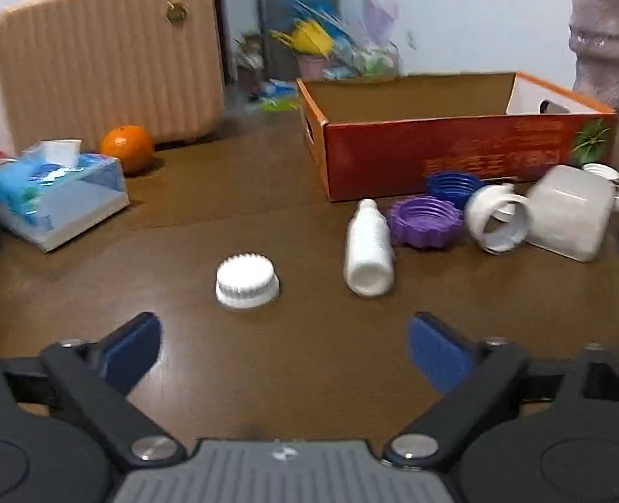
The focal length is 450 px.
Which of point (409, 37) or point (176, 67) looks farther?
point (409, 37)

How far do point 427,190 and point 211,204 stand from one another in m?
0.20

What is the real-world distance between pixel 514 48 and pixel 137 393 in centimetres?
138.6

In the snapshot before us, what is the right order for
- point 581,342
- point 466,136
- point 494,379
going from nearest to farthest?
1. point 494,379
2. point 581,342
3. point 466,136

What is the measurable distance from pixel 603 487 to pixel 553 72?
1284 mm

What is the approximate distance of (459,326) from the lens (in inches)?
9.70

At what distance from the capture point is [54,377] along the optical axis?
7.9 centimetres

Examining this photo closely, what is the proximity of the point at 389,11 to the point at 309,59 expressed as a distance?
29.26 inches

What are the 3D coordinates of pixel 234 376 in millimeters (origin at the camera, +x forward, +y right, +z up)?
(226, -39, -66)

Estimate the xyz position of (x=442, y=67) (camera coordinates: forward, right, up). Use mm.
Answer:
(1640, 547, 731)

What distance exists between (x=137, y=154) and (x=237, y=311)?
0.28 m

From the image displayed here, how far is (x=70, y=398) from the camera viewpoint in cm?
7.2

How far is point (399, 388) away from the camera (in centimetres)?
21.3

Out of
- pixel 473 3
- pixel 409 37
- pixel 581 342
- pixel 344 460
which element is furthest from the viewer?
pixel 409 37

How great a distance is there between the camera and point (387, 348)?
0.24 metres

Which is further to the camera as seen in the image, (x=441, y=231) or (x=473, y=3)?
(x=473, y=3)

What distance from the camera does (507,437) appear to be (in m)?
0.06

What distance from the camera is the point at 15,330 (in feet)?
0.83

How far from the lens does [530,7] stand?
1036 millimetres

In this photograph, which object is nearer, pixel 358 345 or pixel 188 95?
pixel 358 345

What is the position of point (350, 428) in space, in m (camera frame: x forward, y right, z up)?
(0.195, 0.020, -0.082)

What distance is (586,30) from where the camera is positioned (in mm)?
595

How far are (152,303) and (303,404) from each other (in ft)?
0.42
